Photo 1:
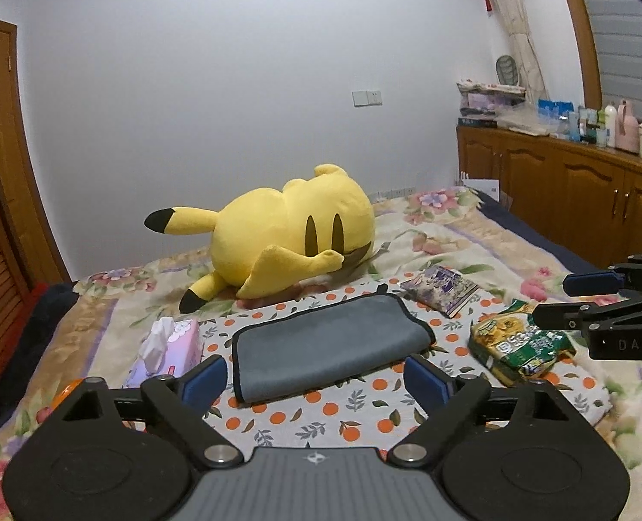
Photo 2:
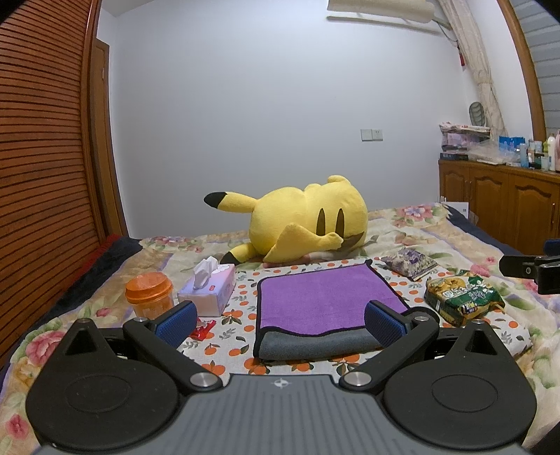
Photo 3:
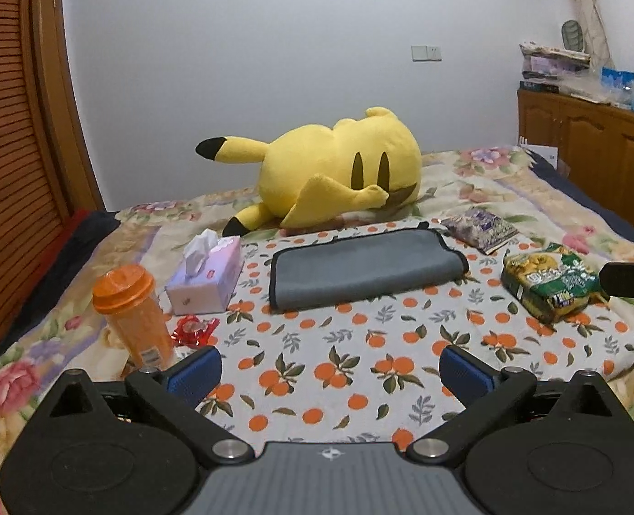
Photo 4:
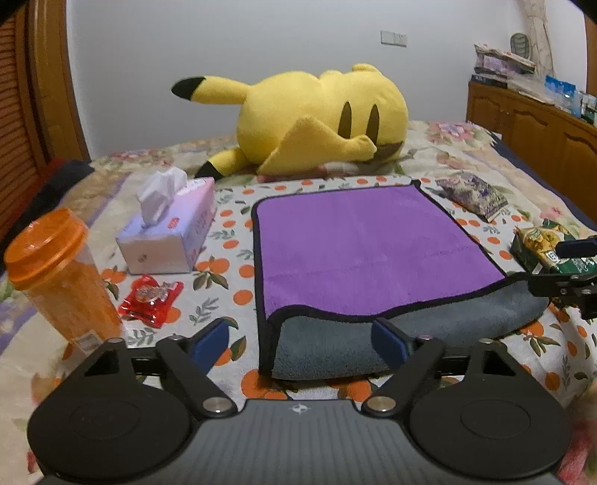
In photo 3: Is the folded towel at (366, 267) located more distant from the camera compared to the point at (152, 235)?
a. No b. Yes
a
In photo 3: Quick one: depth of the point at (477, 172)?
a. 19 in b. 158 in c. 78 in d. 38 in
d
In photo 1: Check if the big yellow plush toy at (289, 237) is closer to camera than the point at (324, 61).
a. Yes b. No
a
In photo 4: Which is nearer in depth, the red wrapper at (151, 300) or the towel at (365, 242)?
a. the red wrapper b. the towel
a
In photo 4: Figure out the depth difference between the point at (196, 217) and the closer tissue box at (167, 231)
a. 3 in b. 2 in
b
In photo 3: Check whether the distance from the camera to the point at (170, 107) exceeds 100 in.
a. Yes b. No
b
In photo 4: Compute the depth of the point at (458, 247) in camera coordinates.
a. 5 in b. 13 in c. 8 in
b
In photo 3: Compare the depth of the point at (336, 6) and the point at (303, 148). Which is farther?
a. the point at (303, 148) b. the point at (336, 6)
b
